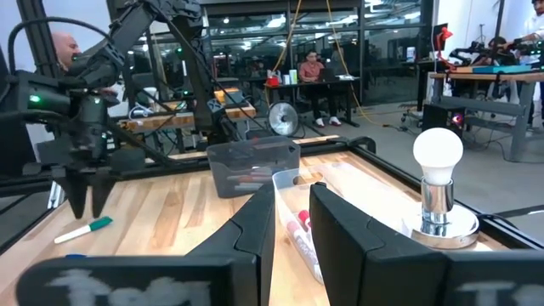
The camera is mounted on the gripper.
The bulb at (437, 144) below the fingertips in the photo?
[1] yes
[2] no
[2]
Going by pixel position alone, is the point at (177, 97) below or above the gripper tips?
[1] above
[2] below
[1]
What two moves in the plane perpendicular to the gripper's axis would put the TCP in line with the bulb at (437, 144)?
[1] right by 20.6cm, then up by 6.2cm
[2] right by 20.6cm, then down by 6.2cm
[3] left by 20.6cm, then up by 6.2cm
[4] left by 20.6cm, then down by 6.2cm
[2]
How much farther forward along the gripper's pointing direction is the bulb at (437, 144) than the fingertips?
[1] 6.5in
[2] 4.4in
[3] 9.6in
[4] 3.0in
[3]
